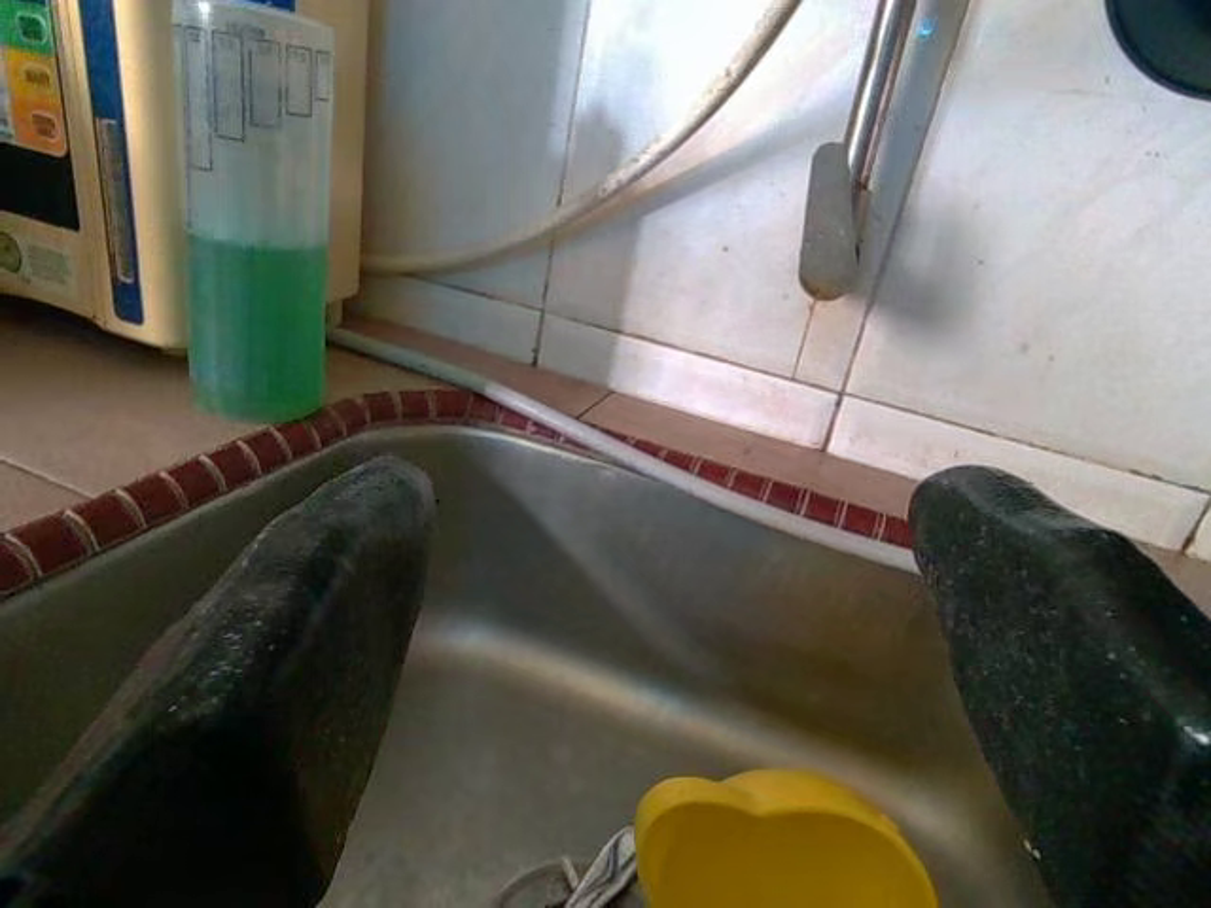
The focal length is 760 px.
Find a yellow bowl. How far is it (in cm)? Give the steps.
Location: (767, 837)
Endpoints: (636, 838), (903, 838)
Apparent size = 903 - 636 = 267 px
Real size ≈ 9.9 cm
Distance = focal length * real size / apparent size = 760 * 9.9 / 267 = 28.2 cm
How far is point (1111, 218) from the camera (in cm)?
36.9
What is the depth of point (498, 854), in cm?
34.4
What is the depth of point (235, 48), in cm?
28.7
